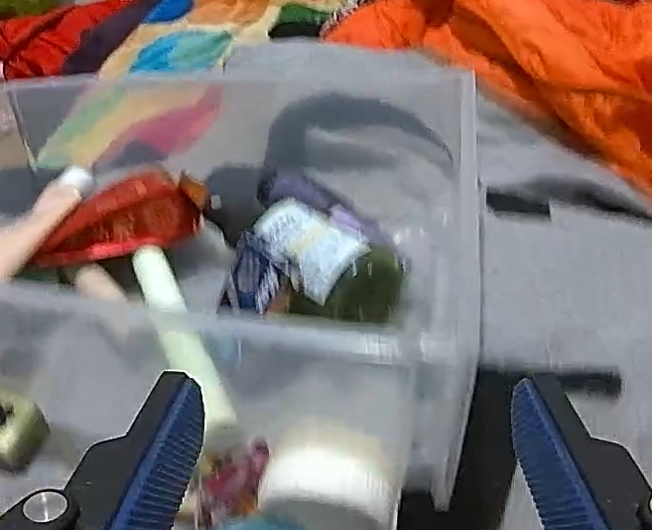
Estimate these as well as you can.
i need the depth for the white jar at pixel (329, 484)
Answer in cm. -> It's 15.5 centimeters away.
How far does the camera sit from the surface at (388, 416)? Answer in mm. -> I'd estimate 159 millimeters.
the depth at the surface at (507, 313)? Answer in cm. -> Somewhere near 24.0 centimeters.
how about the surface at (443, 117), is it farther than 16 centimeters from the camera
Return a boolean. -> true
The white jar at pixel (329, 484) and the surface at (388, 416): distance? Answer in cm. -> I get 2.4 centimeters.
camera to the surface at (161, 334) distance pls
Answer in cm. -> 15.7 centimeters, roughly.
